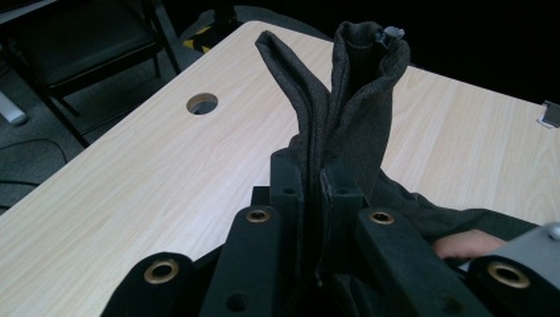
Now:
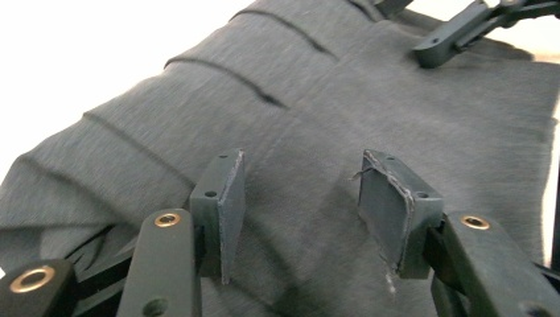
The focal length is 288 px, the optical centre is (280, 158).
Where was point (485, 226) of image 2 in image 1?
on the gripper
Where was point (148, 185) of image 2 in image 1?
out of view
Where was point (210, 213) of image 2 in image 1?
on the gripper
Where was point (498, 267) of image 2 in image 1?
on the gripper
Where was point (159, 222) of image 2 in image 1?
on the gripper
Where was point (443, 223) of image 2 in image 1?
on the gripper
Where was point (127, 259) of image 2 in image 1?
on the gripper
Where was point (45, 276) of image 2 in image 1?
on the gripper
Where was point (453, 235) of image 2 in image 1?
on the gripper
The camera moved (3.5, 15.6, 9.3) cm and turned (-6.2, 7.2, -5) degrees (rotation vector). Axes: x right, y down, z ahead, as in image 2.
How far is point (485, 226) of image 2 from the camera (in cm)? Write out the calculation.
Match in image 1: it moves with the camera, so can't triangulate
Estimated depth ~ 6.5 cm
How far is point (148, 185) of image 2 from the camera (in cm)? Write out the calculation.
Match in image 1: out of view, so can't triangulate
Estimated depth ~ 11.2 cm
